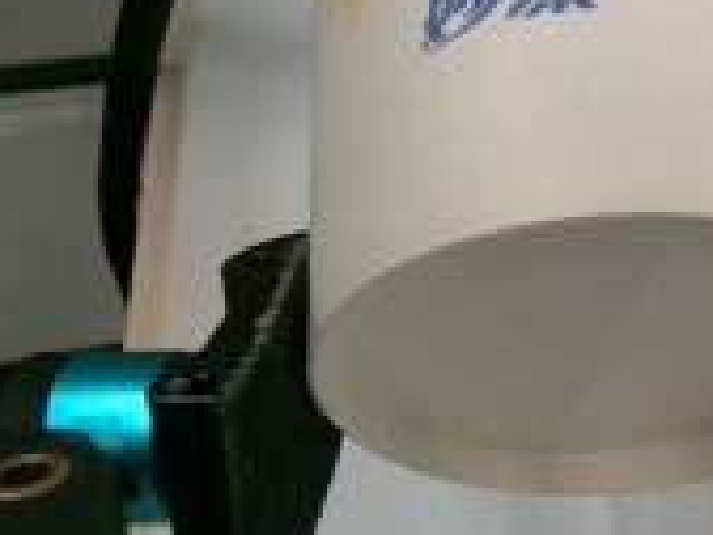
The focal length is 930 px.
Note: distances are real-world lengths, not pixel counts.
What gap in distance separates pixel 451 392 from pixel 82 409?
34mm

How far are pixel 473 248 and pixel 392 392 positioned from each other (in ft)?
0.086

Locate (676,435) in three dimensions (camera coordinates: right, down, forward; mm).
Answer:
(35, 18, 96)

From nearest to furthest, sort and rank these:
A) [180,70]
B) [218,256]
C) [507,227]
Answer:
1. [507,227]
2. [218,256]
3. [180,70]

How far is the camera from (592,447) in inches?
3.94

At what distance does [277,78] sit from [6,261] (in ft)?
3.565

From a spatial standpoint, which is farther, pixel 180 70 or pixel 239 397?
pixel 180 70

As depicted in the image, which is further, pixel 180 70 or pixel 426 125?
pixel 180 70

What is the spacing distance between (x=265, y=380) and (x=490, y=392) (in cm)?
2.3

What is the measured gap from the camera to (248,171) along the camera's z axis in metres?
0.331

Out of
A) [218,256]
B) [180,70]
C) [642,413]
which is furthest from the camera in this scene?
[180,70]

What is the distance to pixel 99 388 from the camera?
0.087 metres

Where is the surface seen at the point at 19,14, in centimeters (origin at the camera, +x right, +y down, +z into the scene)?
(-58.1, -44.0, 179.0)

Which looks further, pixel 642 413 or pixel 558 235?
pixel 642 413

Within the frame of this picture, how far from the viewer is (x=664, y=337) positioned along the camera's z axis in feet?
0.266

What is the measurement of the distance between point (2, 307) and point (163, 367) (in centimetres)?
129.3

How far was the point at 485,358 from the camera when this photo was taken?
8.6cm

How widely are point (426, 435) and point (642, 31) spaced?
0.049m

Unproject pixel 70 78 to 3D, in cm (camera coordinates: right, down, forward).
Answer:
(-43.9, -29.3, 157.8)

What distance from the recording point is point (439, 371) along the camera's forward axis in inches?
3.50

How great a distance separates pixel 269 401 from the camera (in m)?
0.085

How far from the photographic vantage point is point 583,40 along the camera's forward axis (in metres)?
0.072

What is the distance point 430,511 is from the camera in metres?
0.224
